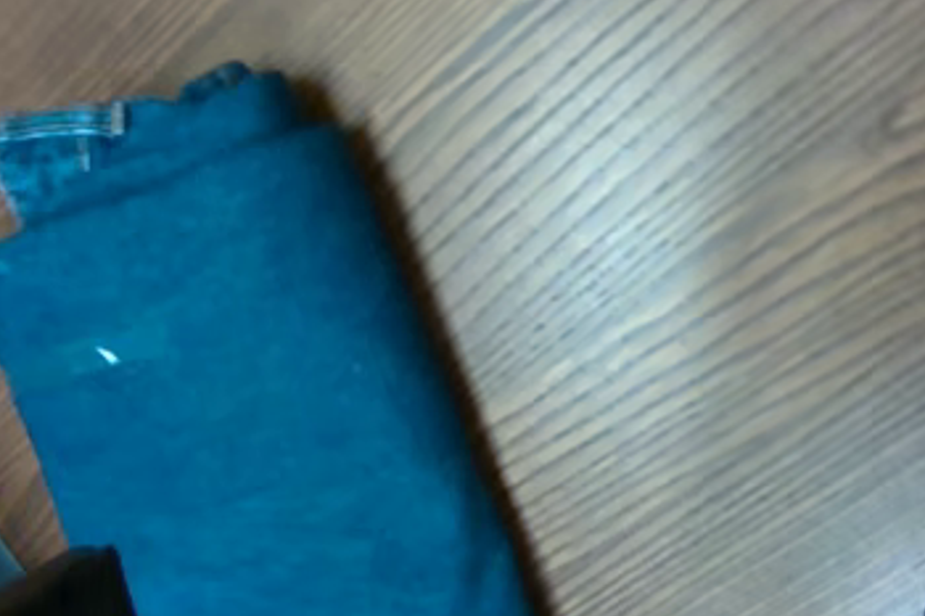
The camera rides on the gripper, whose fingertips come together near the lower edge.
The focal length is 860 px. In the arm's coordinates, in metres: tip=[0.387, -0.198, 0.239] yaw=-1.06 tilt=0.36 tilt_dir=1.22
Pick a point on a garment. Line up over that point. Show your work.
Garment: at (191, 300)
Spot straight below the gripper: (680, 275)
Error right in the image ≈ -0.175 m
Error up in the image ≈ -0.009 m
Image right, in the arm's axes = (cos(yaw), sin(yaw)) = (cos(-1.06), sin(-1.06)) = (0.489, -0.872)
Image up, in the arm's axes = (-sin(yaw), cos(yaw)) = (0.872, 0.489)
Move = error right × image right + error up × image up = -0.175 × (0.489, -0.872) + (-0.009) × (0.872, 0.489) = (-0.093, 0.148) m
New position = tip + move = (0.387, -0.198) + (-0.093, 0.148) = (0.294, -0.050) m
Distance to move = √((-0.093)² + 0.148²) = 0.175 m
Already lined up (within 0.02 m)? 0.175 ≥ 0.02, so no
